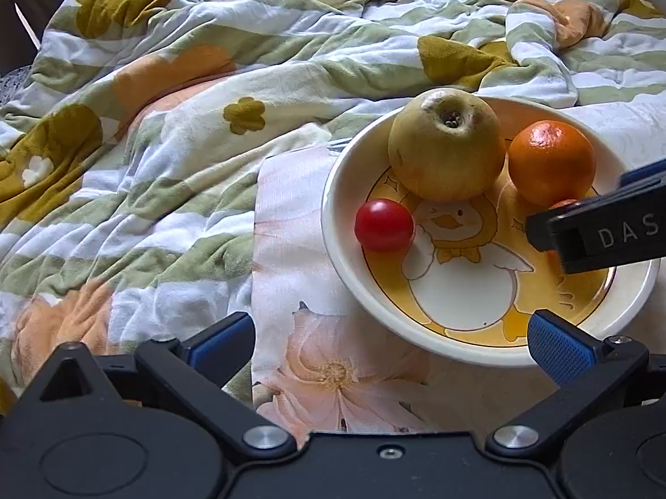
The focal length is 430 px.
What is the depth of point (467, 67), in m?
0.653
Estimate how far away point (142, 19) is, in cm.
68.6
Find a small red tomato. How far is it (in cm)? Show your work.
Location: (385, 227)
Endpoints: (354, 225), (414, 225)
Size in the image = 414 - 354 = 60 px
Physical size: about 3.2 cm
Depth = focal length * physical size / size in the image = 430 * 3.2 / 60 = 22.9 cm
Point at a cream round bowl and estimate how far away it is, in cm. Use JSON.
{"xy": [360, 163], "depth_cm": 26.2}
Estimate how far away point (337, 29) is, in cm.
74.8
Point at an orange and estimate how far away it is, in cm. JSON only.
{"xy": [550, 158], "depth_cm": 23.1}
